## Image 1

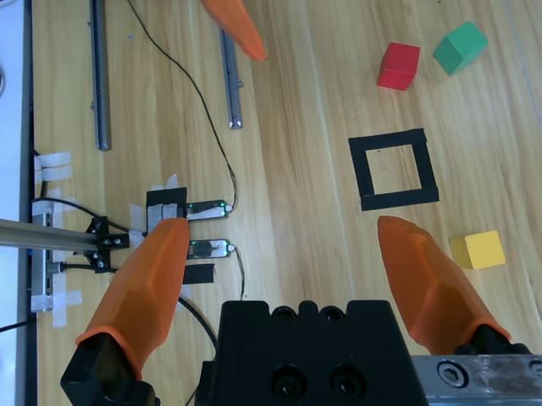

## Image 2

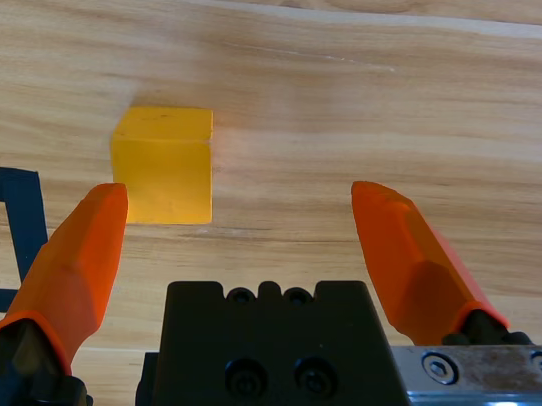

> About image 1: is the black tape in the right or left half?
Right.
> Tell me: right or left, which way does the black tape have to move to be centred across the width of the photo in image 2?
Right.
